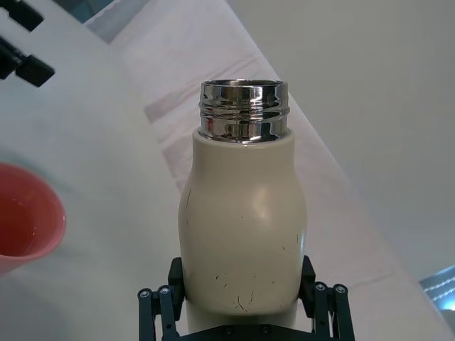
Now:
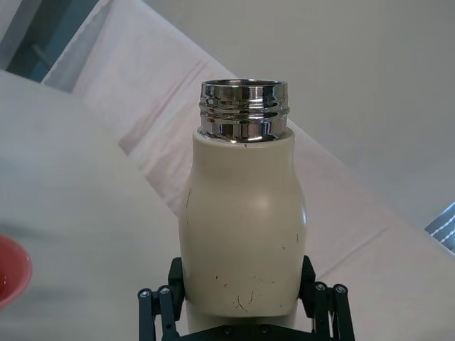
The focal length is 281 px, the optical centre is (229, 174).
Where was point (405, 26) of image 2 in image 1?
out of view
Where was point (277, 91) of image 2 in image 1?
on the gripper
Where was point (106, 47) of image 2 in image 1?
[159, 10]
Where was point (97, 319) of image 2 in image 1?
[97, 288]
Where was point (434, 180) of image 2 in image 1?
[439, 240]
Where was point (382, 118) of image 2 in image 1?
[407, 165]
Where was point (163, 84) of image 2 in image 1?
[206, 65]
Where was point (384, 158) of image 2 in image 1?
[396, 204]
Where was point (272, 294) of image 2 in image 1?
moved
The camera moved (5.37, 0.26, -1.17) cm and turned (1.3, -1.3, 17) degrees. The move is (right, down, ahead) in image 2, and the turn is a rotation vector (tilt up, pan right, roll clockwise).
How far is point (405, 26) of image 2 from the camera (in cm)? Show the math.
Match in image 1: out of view, so can't triangulate
Depth by eye: about 68.5 cm
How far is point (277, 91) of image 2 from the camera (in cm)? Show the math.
Match in image 1: it moves with the camera, so can't triangulate
Depth by eye: about 11.7 cm
